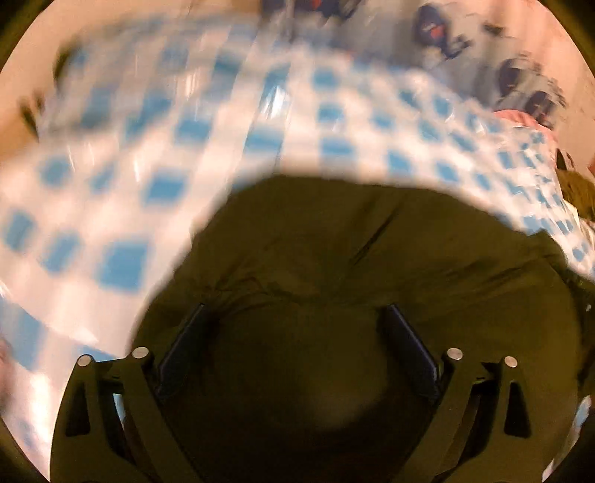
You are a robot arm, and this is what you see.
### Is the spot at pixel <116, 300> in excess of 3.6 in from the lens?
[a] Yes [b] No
a

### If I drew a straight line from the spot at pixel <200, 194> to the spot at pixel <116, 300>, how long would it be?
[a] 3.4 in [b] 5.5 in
b

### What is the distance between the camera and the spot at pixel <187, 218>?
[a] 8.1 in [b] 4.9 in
a

